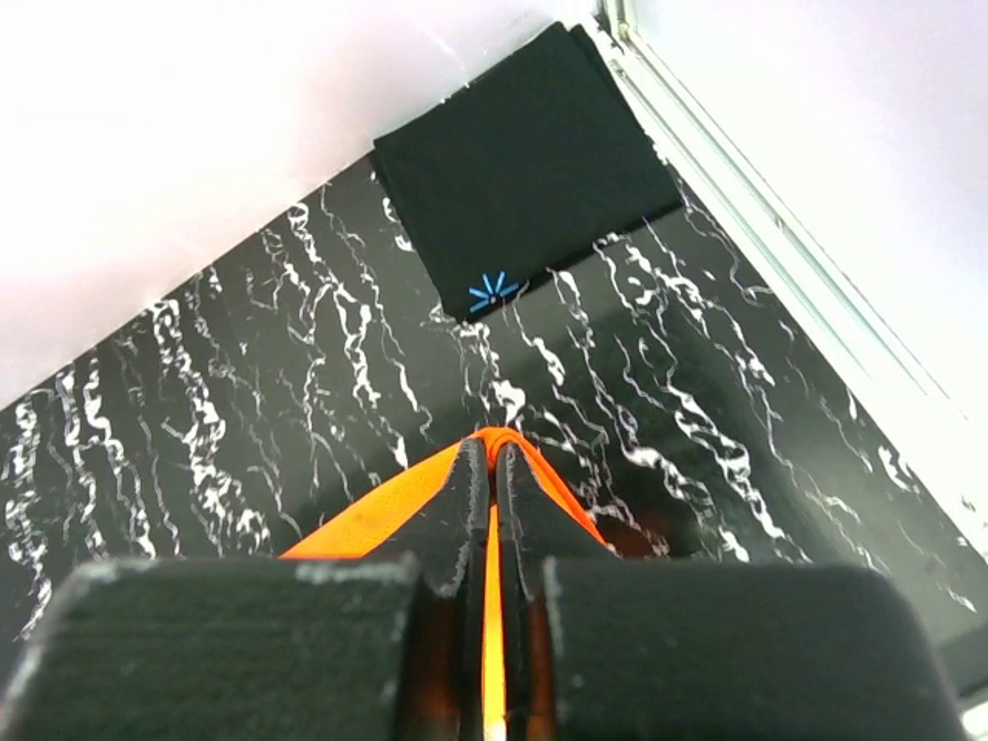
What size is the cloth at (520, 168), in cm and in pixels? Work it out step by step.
Real size ~ 26.6 cm
Endpoints: (408, 231), (629, 108)
Size in pixels = sqrt((629 - 408)**2 + (231 - 108)**2) = 253 px
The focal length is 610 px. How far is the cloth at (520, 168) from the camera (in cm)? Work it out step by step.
Distance = focal length * real size / size in pixels = 610 * 26.6 / 253 = 64.1 cm
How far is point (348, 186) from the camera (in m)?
0.715
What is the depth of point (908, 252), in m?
0.456
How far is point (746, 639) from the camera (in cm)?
3.2
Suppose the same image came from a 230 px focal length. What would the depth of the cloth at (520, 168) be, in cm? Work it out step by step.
Distance = focal length * real size / size in pixels = 230 * 26.6 / 253 = 24.2 cm
